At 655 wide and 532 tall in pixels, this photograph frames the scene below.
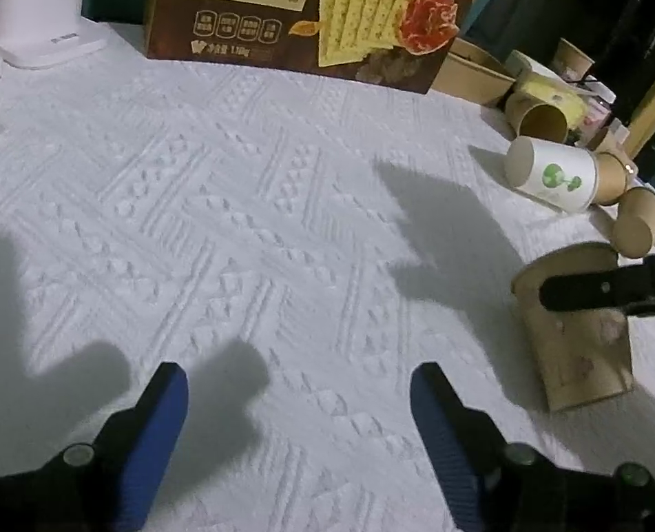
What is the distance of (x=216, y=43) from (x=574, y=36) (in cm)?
117.4

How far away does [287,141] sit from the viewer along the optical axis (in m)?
0.298

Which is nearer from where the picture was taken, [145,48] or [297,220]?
[297,220]

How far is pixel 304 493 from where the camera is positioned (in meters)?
0.146

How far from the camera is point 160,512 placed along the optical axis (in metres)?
0.121

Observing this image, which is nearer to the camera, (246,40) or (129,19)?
(246,40)

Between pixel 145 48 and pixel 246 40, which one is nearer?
pixel 145 48

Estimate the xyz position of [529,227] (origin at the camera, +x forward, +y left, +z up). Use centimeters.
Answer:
(35.4, -18.4, 3.4)

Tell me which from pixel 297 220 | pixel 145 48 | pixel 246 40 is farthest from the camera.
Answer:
pixel 246 40

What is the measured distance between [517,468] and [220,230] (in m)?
0.185

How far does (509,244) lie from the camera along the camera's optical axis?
322mm

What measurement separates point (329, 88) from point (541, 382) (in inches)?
12.59

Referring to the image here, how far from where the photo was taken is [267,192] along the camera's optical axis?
0.252 metres

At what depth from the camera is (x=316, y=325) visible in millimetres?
201

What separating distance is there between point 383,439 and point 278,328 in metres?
0.069

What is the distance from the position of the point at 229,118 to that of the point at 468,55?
1.499 ft

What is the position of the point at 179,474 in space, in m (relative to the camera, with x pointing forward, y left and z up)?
(0.133, 0.052, -0.076)

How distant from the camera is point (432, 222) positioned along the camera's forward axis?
299 mm

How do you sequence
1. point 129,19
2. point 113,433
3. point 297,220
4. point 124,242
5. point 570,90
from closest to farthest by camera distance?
1. point 113,433
2. point 124,242
3. point 297,220
4. point 129,19
5. point 570,90

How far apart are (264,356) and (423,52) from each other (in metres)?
0.395

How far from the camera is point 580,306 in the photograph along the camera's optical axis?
0.625 ft

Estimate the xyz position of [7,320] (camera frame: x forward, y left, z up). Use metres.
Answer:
(0.138, 0.132, -0.024)

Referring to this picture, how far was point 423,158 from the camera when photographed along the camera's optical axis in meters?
0.359
